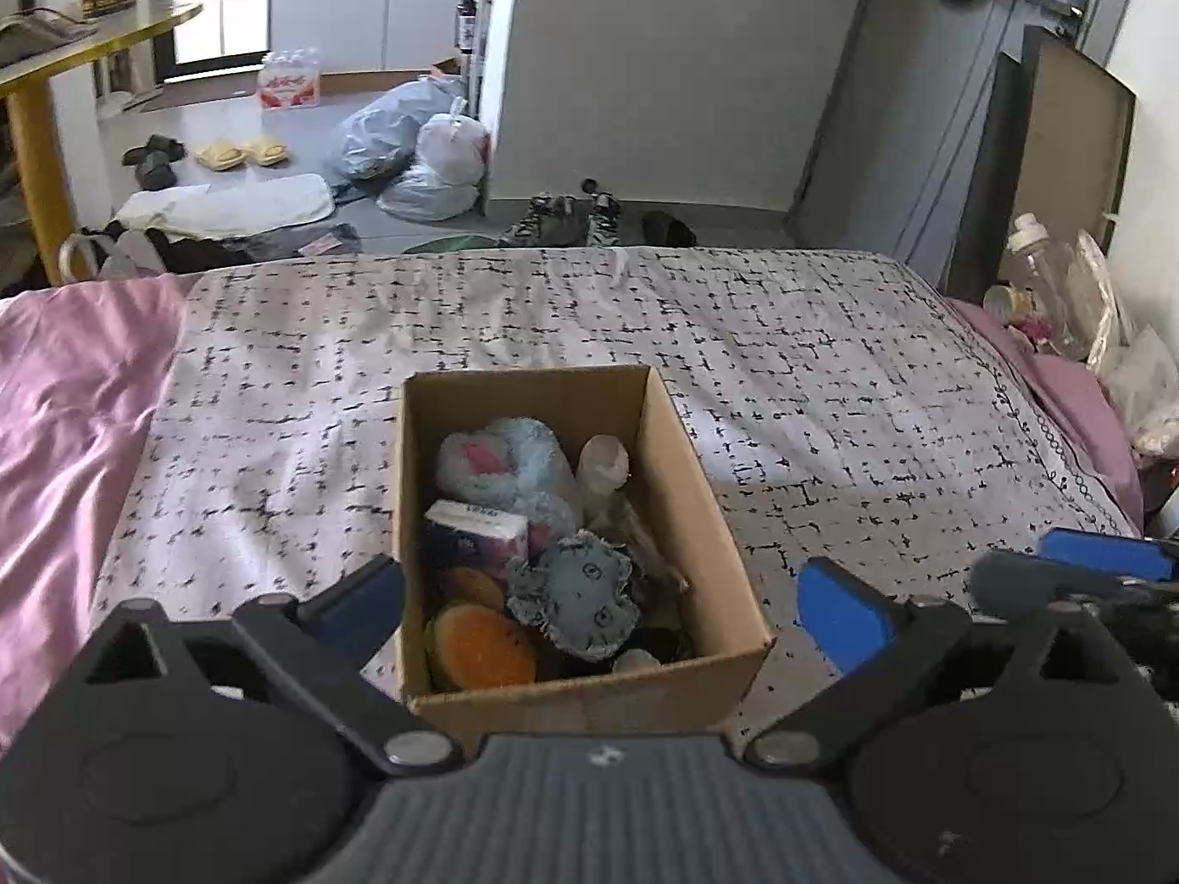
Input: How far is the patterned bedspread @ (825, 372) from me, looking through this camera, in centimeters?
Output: 59.5 cm.
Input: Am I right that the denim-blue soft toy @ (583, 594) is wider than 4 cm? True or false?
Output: True.
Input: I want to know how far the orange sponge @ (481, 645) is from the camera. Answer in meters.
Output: 0.294 m.
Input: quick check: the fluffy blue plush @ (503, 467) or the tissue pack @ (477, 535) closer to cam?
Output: The tissue pack.
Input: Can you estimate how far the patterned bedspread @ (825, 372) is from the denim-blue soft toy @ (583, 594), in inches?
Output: 15.3 in.
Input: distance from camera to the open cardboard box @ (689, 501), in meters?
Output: 0.345 m.
